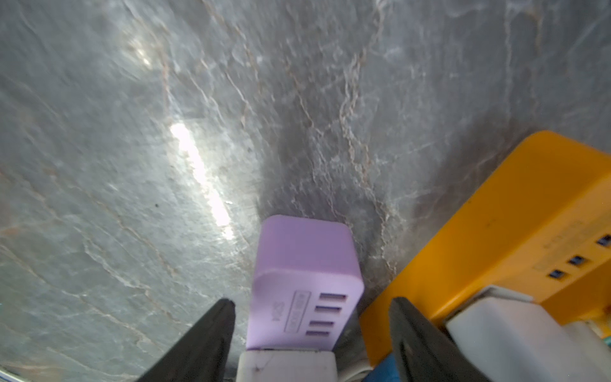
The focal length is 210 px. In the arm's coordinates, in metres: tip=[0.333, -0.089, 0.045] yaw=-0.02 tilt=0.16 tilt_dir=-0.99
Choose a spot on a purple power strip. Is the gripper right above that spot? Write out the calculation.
Purple power strip: pixel (308, 281)
Spot straight below the gripper: (306, 305)
Offset right in the picture ≈ 0.001 m
Offset up in the picture ≈ 0.015 m
Picture right, in the arm's axes = (cos(yaw), sin(yaw)) = (cos(-0.02), sin(-0.02)) = (1.000, -0.020)
Picture up, in the arm's axes = (-sin(yaw), cos(yaw)) = (0.020, 1.000)
Move = offset right × picture right + offset up × picture up = 0.001 × (1.000, -0.020) + 0.015 × (0.020, 1.000) = (0.001, 0.015) m
Goal = tip + move = (0.333, -0.089) + (0.001, 0.015) = (0.334, -0.074) m
Distance to move = √(0.001² + 0.015²) = 0.015 m
Lined up (within 0.02 m)? 0.015 < 0.02, so yes
